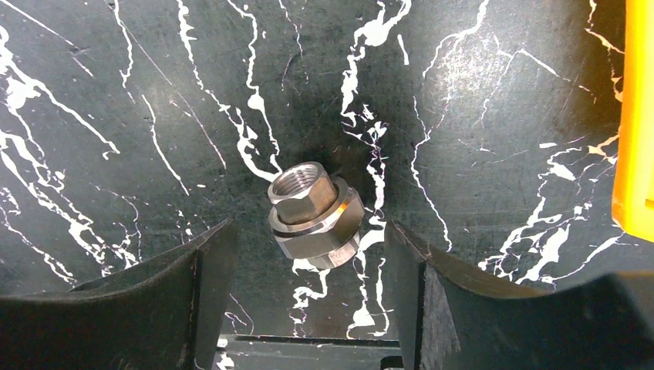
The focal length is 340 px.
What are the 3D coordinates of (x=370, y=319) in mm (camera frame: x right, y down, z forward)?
(29, 87, 221)

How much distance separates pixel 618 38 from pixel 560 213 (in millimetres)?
78

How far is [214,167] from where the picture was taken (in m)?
0.165

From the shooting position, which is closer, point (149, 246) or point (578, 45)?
point (578, 45)

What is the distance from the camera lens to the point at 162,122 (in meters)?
0.153

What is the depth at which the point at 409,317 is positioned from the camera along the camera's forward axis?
10.6 centimetres

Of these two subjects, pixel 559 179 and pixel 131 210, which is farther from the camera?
pixel 131 210

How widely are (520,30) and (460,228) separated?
0.306 feet

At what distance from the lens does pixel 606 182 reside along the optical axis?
0.481ft

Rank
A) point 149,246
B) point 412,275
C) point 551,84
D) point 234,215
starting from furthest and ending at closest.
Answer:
point 149,246 > point 234,215 > point 551,84 > point 412,275

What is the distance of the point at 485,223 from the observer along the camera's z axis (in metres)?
0.166

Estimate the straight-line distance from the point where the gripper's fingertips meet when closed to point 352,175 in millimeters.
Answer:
32

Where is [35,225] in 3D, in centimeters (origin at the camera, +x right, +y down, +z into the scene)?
(-18.0, 2.3, 20.4)

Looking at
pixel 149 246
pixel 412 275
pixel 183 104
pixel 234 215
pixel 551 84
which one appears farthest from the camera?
pixel 149 246

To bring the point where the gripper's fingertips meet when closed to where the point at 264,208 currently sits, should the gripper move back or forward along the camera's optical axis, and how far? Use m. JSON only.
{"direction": "forward", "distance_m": 0.027}

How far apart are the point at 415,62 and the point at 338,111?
0.036 m

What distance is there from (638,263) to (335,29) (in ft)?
0.627

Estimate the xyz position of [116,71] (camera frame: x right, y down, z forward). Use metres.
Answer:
(-0.090, -0.050, 0.142)

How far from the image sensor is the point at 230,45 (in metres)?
0.131

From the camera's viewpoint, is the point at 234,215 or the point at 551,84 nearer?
the point at 551,84

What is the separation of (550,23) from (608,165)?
0.070 meters

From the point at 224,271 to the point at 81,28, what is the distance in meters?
0.114

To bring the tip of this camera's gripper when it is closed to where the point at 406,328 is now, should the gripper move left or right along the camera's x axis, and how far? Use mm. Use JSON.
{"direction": "right", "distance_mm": 34}

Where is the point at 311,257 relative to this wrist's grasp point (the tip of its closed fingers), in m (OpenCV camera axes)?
(0.001, 0.011, -0.011)

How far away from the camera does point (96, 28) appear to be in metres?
0.132

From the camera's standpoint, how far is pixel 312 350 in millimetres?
254

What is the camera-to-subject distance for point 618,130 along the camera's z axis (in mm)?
133
